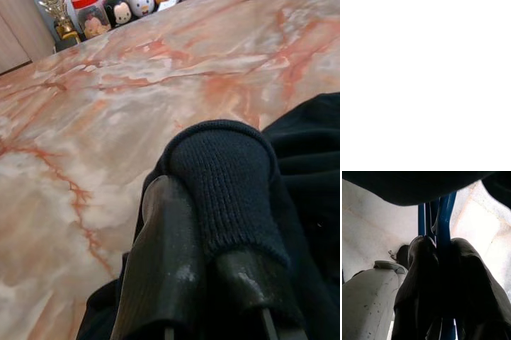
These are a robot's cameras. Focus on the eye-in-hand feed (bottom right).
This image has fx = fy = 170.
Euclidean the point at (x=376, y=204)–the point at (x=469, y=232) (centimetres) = 34.6
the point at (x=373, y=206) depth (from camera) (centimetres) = 59.6
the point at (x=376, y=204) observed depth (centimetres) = 59.4
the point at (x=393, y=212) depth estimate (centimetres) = 59.6
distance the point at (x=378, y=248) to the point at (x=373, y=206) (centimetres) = 14.8
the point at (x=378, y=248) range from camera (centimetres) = 62.1
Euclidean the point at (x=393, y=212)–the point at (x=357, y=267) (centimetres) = 24.4
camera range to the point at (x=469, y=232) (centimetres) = 62.7
